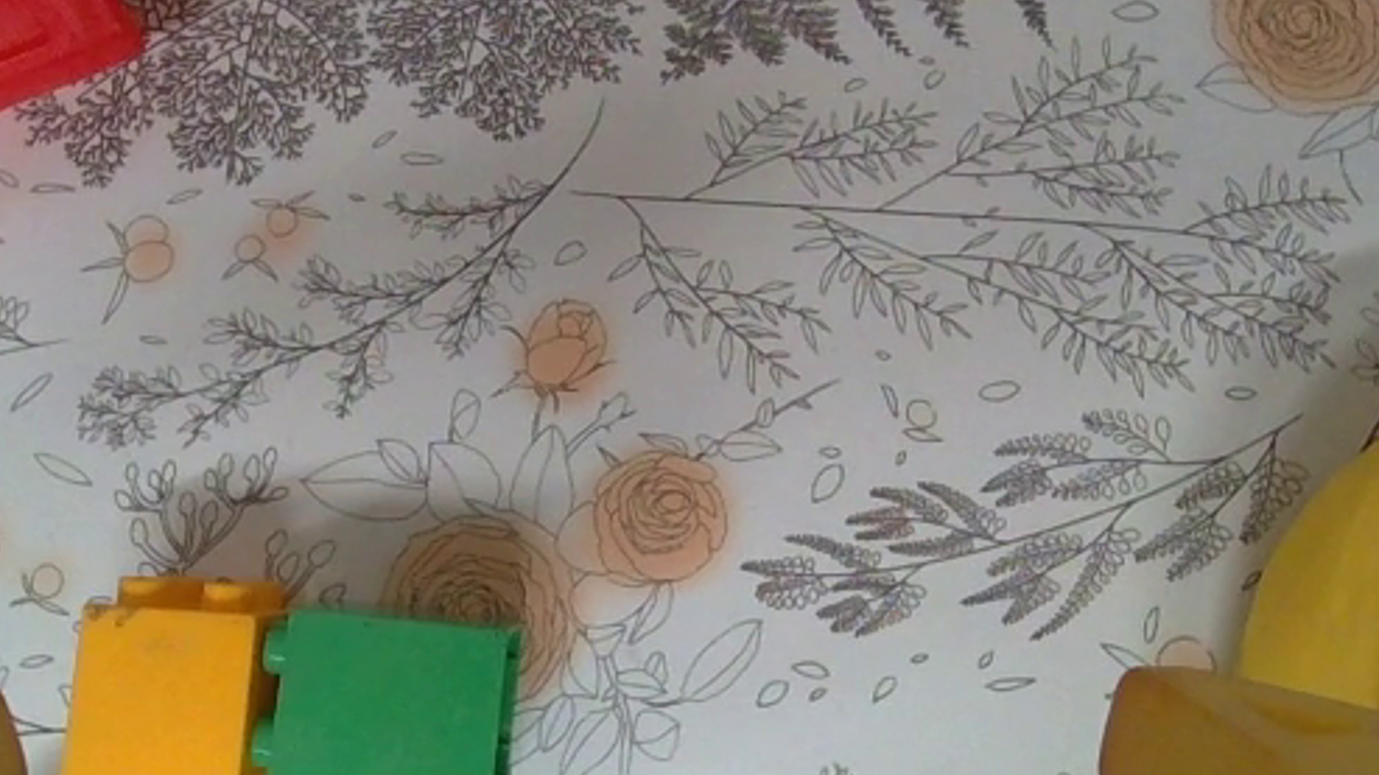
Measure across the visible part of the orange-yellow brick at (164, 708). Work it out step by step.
Physical size ≈ 3.3 cm
Edge pixels: (71, 697), (254, 720)
Size in the image = √((254 − 71)² + (720 − 697)²) = 184 px
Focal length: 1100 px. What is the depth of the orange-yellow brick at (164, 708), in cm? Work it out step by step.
Depth = focal length × physical size / size in the image = 1100 × 3.3 / 184 = 19.7 cm
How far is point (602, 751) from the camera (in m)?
0.211
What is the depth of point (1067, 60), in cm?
23.4
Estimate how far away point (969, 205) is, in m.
0.229
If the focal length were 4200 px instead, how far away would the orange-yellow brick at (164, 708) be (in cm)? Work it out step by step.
Depth = focal length × physical size / size in the image = 4200 × 3.3 / 184 = 75.3 cm
